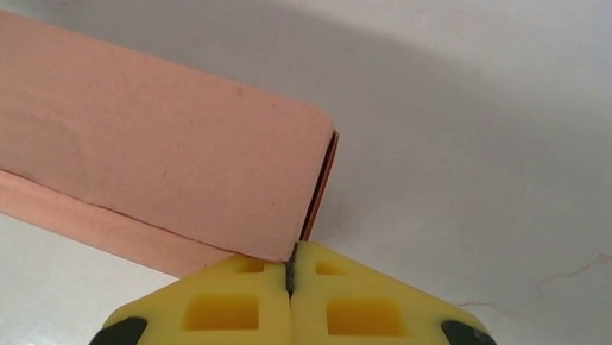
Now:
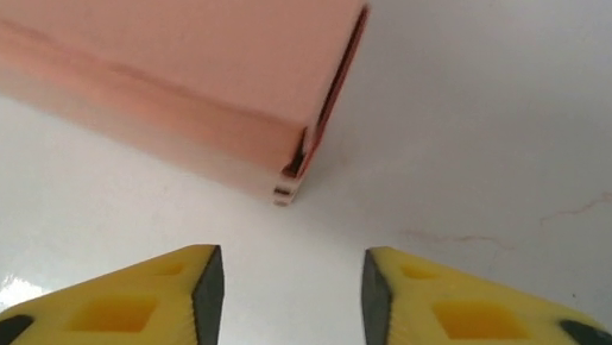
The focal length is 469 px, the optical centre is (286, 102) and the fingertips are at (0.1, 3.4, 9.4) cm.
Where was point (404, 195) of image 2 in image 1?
[403, 264]
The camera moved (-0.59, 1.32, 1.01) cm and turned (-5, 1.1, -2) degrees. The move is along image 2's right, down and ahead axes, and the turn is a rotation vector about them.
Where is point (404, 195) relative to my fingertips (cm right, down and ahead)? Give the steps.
In image 1: (403, 264)
Lens distortion: small
Without the rotation = (403, 264) rotated by (5, -1.1, 2) degrees = (386, 222)
Shift in y = 222 - 195 = 27 px
Pixels from centre = 222 - 102 = 120 px
Depth = (focal length · move down - pixels from centre · move ahead) / shift = (469 · 1.32 - 120 · 1.01) / 27 = (619.08 - 121.2) / 27 = 497.88 / 27 = 18.4 cm
Right of the camera = (x - centre x) · depth / focal length = (404 - 286) · 18.4 / 469 = 4.6 cm
Down from the camera = (y - centre y) · depth / focal length = (195 - 102) · 18.4 / 469 = 3.6 cm
Offset = (right, down, depth) - fingertips = (4.6, 3.6, 18.4) - (0.1, 3.4, 9.4) = (4.5, 0.2, 9.0) cm
Between the fingers? no
